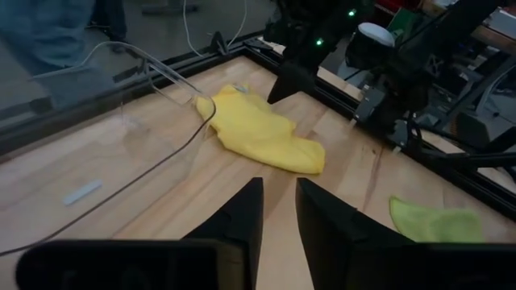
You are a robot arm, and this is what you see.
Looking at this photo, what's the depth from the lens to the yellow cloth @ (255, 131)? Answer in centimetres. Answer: Roughly 41.8 centimetres.
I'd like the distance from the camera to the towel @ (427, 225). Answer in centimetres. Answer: Roughly 38.2 centimetres.
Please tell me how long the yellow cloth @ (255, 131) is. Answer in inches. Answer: Roughly 8.3 inches.
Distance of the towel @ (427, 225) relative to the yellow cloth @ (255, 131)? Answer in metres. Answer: Roughly 0.293 metres.
